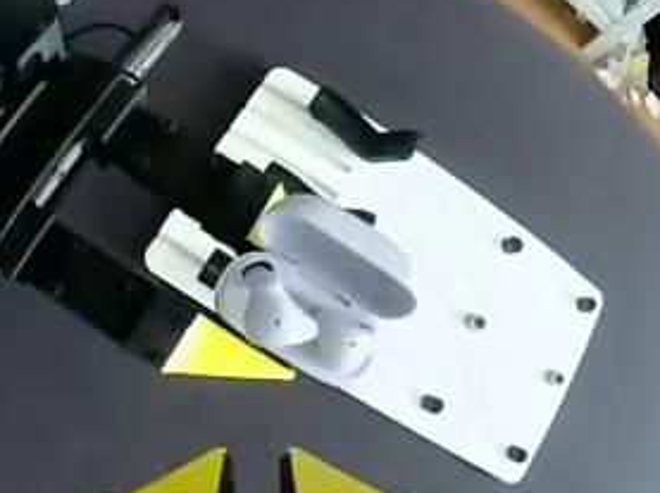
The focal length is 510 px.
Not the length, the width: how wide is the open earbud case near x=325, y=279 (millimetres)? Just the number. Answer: 39
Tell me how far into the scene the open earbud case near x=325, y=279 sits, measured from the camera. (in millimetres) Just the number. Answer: 136
